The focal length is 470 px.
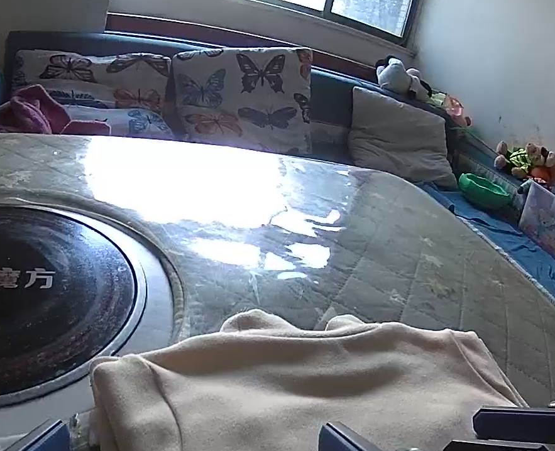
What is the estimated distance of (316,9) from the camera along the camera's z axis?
2826mm

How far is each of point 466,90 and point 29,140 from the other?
8.934 ft

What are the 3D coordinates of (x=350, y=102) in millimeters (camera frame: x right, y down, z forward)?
(365, -606, 2214)

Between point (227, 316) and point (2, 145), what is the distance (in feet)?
1.251

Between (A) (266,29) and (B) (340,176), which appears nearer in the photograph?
(B) (340,176)

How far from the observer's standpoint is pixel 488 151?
7.613 ft

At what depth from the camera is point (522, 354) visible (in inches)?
14.75

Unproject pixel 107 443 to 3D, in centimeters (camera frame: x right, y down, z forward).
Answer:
(-7.1, 9.2, 17.2)

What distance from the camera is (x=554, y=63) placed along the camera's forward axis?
2061 millimetres

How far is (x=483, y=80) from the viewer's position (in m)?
2.541

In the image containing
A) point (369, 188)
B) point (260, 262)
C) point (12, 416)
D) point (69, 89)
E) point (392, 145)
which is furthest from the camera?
point (392, 145)

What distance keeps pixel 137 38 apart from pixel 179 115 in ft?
1.287

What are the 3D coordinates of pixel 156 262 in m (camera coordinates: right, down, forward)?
(-0.090, 0.027, 0.343)

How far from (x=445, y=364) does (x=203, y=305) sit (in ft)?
0.551

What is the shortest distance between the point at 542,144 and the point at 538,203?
18.70 inches

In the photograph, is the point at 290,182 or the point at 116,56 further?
the point at 116,56

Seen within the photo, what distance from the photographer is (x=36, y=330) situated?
0.242 meters

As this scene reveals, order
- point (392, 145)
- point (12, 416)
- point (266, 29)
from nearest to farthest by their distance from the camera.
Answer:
point (12, 416), point (392, 145), point (266, 29)

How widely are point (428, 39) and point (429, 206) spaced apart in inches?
107.27

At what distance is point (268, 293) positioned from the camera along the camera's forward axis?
0.337m

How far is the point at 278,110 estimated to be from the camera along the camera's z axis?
1963 mm

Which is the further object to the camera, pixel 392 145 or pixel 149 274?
pixel 392 145

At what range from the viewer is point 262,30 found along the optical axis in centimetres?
264.9
